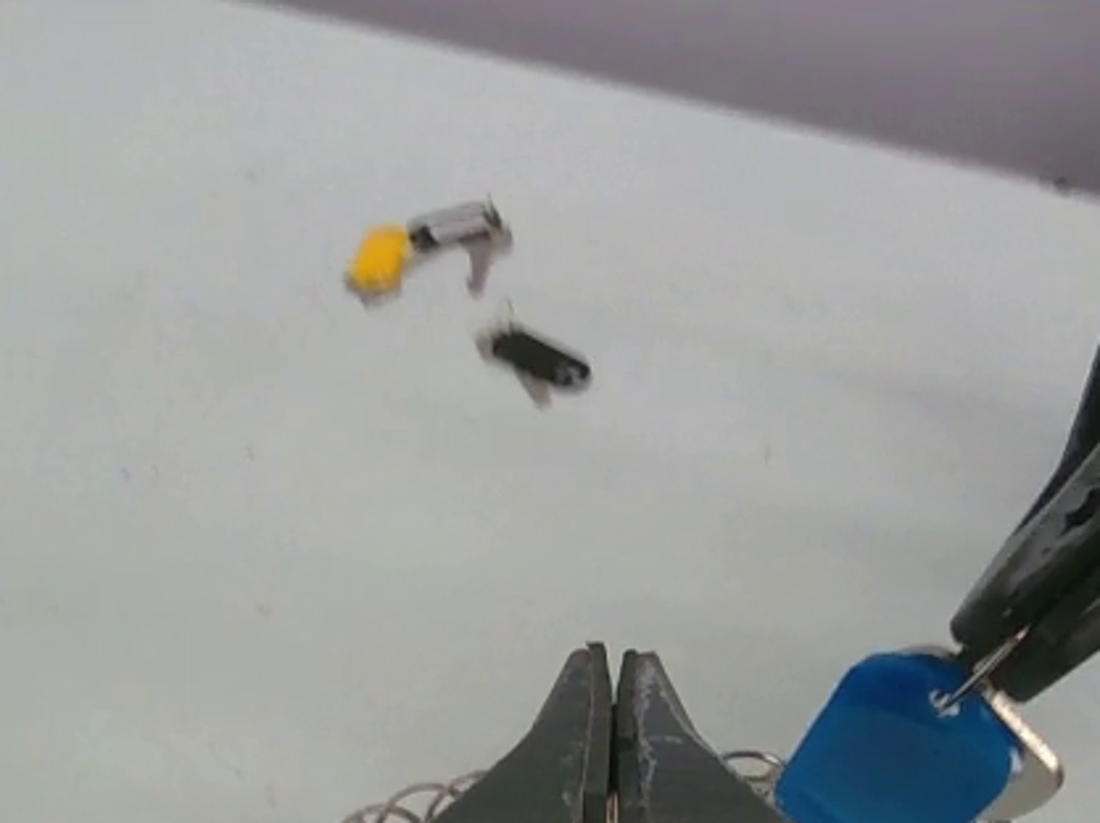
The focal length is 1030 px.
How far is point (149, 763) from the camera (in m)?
0.33
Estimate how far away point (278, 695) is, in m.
0.35
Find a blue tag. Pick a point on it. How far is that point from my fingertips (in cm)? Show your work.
Where the fingertips would meet: pixel (613, 666), depth ≈ 14.9 cm
Blue tag: pixel (890, 774), depth ≈ 12.1 cm
Ahead = object depth - fingertip depth = 12.1 - 14.9 = -2.8 cm
Right of the fingertips ≈ 3.3 cm
Down from the fingertips ≈ 0.9 cm
Distance = √(ahead² + right² + down²) = √((-2.8)² + 3.3² + 0.9²) = 4.4 cm
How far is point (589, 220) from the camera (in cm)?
53.8
